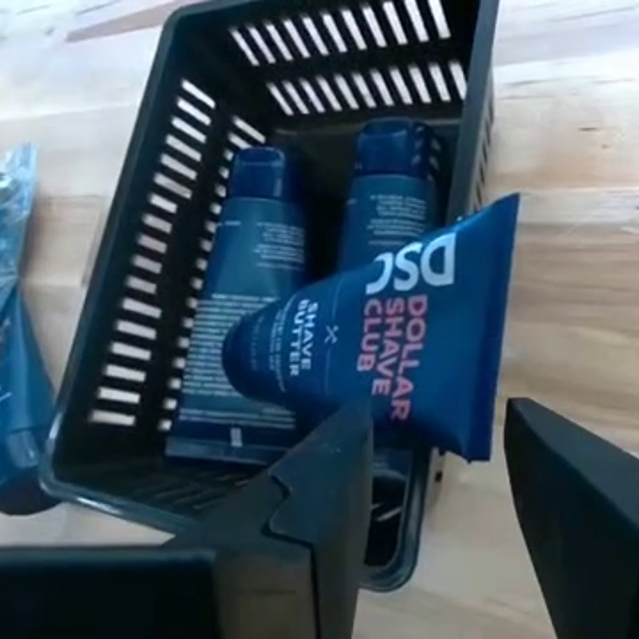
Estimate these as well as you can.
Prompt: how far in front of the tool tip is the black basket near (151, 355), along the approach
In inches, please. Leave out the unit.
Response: 2.7

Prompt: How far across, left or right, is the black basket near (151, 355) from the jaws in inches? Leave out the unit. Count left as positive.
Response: 3.4

